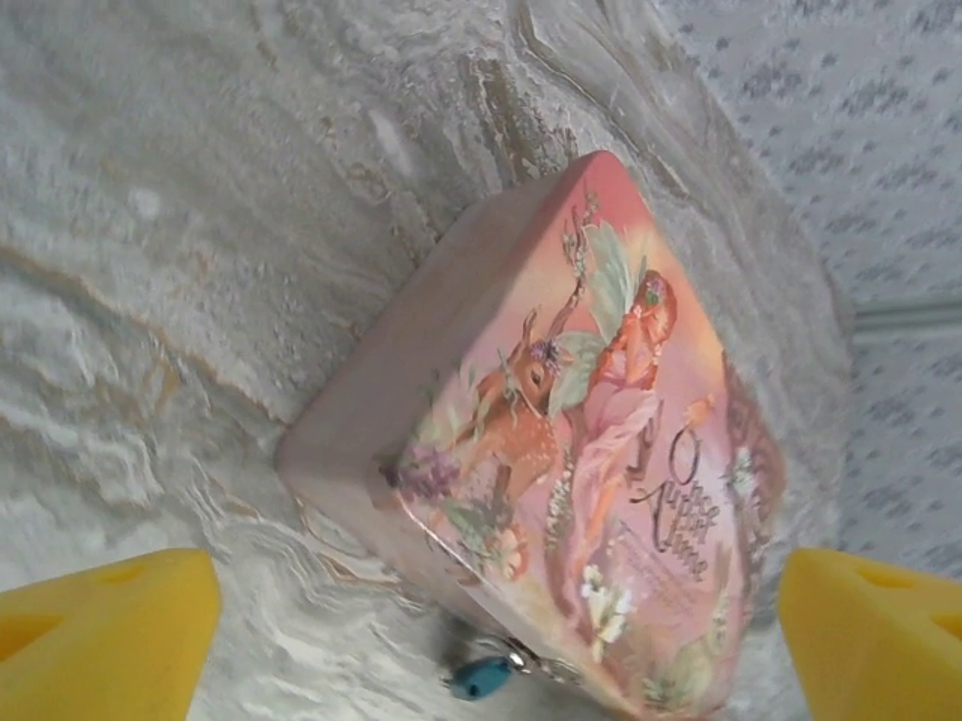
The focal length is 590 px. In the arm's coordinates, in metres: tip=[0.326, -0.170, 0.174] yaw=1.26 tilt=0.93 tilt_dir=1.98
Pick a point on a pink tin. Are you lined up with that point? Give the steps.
Pink tin: at (538, 436)
Where the gripper would land if lowered vertically: (174, 497)
Error right in the image ~ 0.094 m
Error up in the image ~ 0.022 m
Image right, in the arm's axes = (cos(yaw), sin(yaw)) = (cos(1.26), sin(1.26)) = (0.306, 0.952)
Image up, in the arm's axes = (-sin(yaw), cos(yaw)) = (-0.952, 0.306)
Move = error right * image right + error up * image up = 0.094 * (0.306, 0.952) + 0.022 * (-0.952, 0.306) = (0.008, 0.096) m
Goal = tip + move = (0.326, -0.170) + (0.008, 0.096) = (0.334, -0.074) m
Length of the move = sqrt(0.008**2 + 0.096**2) = 0.096 m
Lined up (within 0.02 m)? 0.096 >= 0.02, so no
